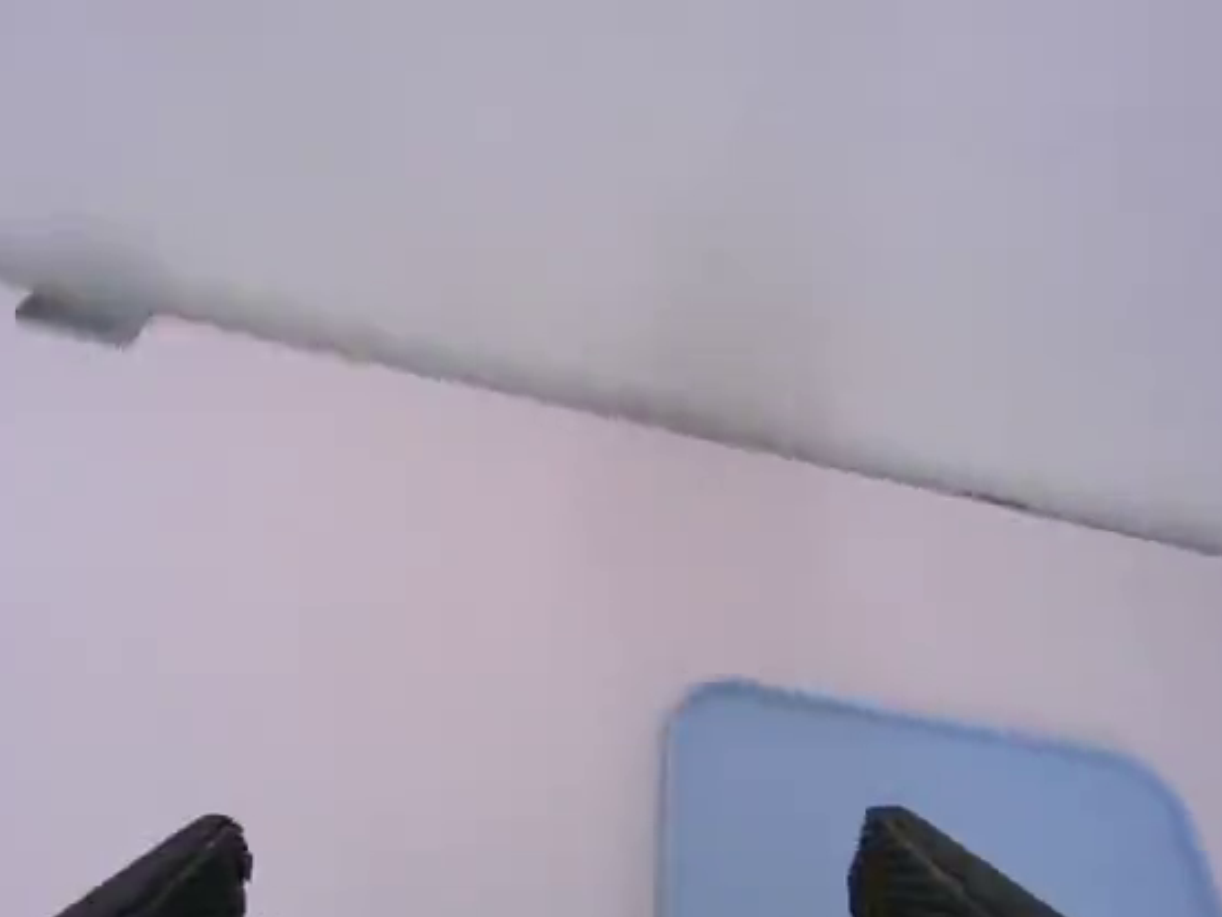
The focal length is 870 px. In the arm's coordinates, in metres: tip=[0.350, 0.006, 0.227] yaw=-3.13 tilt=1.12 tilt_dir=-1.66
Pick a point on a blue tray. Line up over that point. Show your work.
Blue tray: pixel (775, 774)
Where the gripper would land: below the image
Offset right in the image ≈ 0.161 m
Offset up in the image ≈ 0.131 m
Image right, in the arm's axes = (cos(yaw), sin(yaw)) = (cos(-3.13), sin(-3.13)) = (-1.000, -0.012)
Image up, in the arm's axes = (-sin(yaw), cos(yaw)) = (0.012, -1.000)
Move = offset right × image right + offset up × image up = 0.161 × (-1.000, -0.012) + 0.131 × (0.012, -1.000) = (-0.159, -0.133) m
New position = tip + move = (0.350, 0.006) + (-0.159, -0.133) = (0.191, -0.127) m
Length of the move = √((-0.159)² + (-0.133)²) = 0.207 m
Lined up before the move (within 0.02 m)? 0.207 ≥ 0.02, so no
